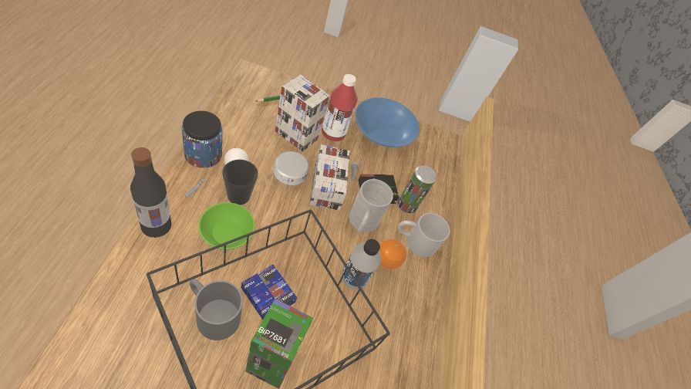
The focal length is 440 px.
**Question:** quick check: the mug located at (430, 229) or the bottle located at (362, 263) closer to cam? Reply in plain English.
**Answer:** The bottle, by the look of it.

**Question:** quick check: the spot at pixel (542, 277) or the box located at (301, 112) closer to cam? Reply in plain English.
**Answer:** The box located at (301, 112), by the look of it.

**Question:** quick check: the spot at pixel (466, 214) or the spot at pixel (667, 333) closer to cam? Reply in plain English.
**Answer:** The spot at pixel (466, 214), by the look of it.

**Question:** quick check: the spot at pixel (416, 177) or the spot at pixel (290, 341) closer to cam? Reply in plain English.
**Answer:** The spot at pixel (290, 341), by the look of it.

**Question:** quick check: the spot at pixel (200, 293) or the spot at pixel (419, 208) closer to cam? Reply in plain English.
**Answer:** The spot at pixel (200, 293), by the look of it.

